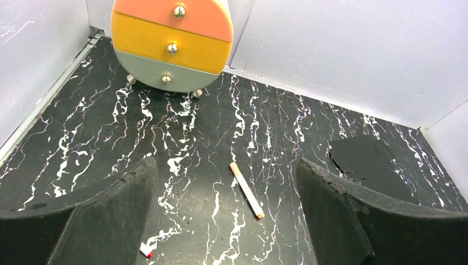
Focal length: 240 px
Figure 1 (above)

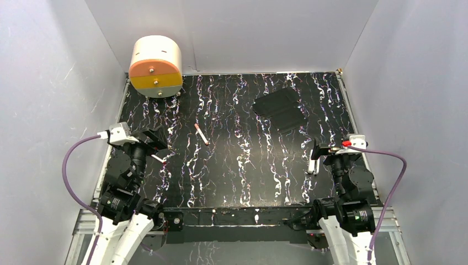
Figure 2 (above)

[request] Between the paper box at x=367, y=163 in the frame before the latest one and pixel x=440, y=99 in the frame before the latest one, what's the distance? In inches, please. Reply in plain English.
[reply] About 16.0 inches.
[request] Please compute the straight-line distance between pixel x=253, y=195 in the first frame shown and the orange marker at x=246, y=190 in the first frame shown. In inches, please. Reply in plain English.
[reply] It's about 0.8 inches.
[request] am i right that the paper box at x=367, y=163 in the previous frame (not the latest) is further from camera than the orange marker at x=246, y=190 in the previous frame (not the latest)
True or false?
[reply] true
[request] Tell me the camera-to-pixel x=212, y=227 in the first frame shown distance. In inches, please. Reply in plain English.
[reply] Around 16.2 inches.
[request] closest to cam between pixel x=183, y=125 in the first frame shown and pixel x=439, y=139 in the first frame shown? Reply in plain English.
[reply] Pixel x=183, y=125 in the first frame shown is in front.
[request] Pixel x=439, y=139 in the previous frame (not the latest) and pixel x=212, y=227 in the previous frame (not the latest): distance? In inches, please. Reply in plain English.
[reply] Approximately 35.7 inches.
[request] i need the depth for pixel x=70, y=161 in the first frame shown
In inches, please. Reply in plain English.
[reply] I'd estimate 15.9 inches.
